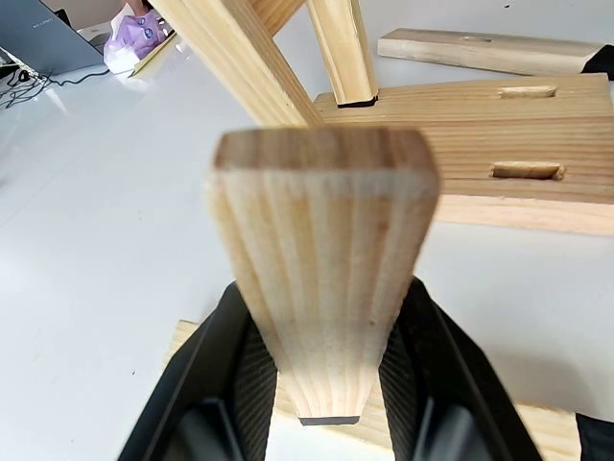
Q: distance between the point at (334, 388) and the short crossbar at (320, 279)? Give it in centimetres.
5.2 cm

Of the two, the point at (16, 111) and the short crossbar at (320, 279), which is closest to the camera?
The short crossbar at (320, 279)

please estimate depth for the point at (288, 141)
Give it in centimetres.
4.2 cm

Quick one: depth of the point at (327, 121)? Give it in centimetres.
26.4 cm

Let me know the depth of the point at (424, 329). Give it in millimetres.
62 mm

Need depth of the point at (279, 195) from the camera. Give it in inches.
1.6 in

